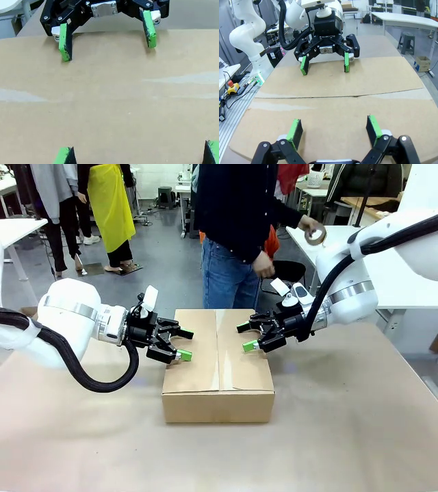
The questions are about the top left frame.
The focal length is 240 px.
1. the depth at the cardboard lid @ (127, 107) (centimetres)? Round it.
Roughly 19 centimetres.
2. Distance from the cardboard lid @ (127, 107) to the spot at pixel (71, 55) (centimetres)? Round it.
Roughly 10 centimetres.
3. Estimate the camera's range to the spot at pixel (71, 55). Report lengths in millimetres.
Roughly 255 millimetres.
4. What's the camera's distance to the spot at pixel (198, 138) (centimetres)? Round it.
Roughly 16 centimetres.
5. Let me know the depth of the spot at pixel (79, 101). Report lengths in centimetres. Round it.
Roughly 20 centimetres.
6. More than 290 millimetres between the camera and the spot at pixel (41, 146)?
No.
